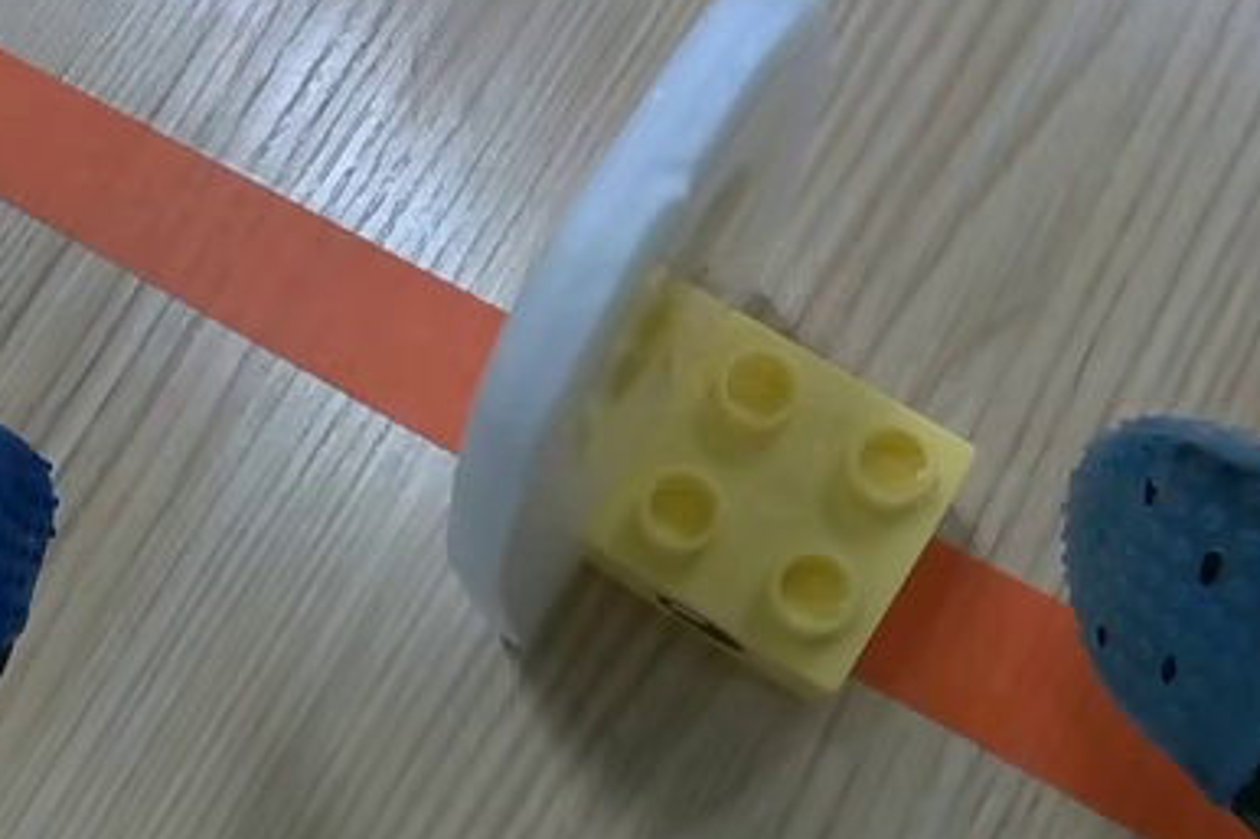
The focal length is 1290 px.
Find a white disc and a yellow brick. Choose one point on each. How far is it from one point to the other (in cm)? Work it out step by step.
White disc: at (719, 135), depth ≈ 9.3 cm
Yellow brick: at (768, 497), depth ≈ 14.2 cm
Difference across the image ≈ 3.3 cm
Depth difference = 14.2 - 9.3 = 4.9 cm
Straight-line distance = sqrt(difference across the image^2 + depth difference^2) = sqrt(3.3^2 + 4.9^2) = 5.9 cm
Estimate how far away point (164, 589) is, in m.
0.174
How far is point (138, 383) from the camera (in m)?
0.183
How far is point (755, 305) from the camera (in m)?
0.171
